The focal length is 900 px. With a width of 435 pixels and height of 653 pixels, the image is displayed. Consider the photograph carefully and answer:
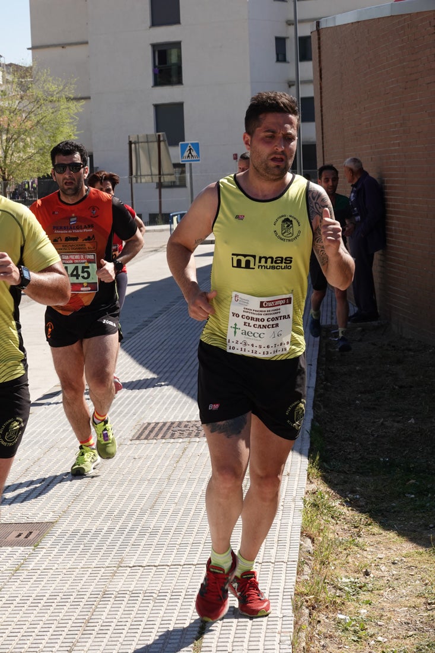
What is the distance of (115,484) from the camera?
584 cm

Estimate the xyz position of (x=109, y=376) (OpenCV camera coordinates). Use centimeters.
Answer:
(-72, 33, 596)

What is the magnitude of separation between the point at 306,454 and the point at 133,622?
2.53 metres

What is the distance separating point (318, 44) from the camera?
15133 millimetres

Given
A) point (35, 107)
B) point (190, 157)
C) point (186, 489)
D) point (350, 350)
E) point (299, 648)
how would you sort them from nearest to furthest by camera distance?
point (299, 648) < point (186, 489) < point (350, 350) < point (190, 157) < point (35, 107)

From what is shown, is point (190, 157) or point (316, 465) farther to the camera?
point (190, 157)

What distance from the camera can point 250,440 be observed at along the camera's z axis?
3.95 m

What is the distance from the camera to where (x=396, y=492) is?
573cm

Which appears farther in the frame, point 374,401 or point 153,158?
point 153,158

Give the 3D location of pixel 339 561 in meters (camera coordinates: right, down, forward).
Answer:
(0.63, 1.21, 4.63)

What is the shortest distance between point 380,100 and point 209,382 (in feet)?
27.0

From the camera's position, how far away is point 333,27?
45.9ft

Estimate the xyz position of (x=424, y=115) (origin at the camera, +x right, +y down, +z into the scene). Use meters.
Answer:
(2.24, -2.28, 9.70)

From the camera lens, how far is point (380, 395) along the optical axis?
26.9ft

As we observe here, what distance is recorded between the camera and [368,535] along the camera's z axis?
5.07 metres

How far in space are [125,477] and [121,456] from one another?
1.64 feet

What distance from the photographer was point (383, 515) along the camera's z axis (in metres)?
5.38

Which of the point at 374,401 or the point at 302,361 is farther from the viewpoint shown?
the point at 374,401

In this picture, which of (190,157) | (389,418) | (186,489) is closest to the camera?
(186,489)

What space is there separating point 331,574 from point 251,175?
2000 mm

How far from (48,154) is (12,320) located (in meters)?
47.9

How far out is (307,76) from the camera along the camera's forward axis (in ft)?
162

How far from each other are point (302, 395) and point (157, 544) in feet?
4.60
